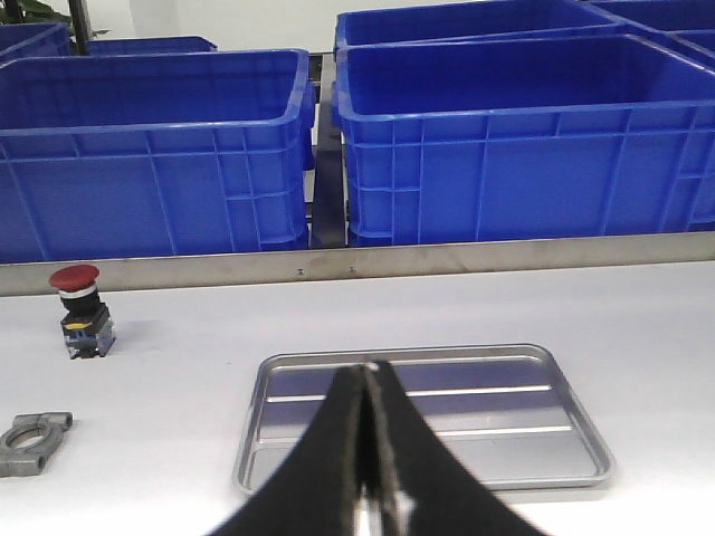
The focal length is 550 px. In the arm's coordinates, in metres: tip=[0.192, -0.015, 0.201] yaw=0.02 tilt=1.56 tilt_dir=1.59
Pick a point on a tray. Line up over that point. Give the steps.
Tray: at (499, 404)
Spot straight below the gripper: below the picture
Gap right in the picture ≈ 0.095 m
Gap up in the picture ≈ 0.239 m
Picture right, in the arm's axes = (cos(yaw), sin(yaw)) = (cos(0.02), sin(0.02)) = (1.000, 0.020)
Picture up, in the arm's axes = (-sin(yaw), cos(yaw)) = (-0.020, 1.000)
Move = gap right × picture right + gap up × picture up = 0.095 × (1.000, 0.020) + 0.239 × (-0.020, 1.000) = (0.090, 0.241) m
Target = tip + move = (0.192, -0.015) + (0.090, 0.241) = (0.282, 0.226) m
Distance to move = √(0.090² + 0.241²) = 0.257 m
Lined up to begin with (within 0.02 m)? 0.257 ≥ 0.02, so no
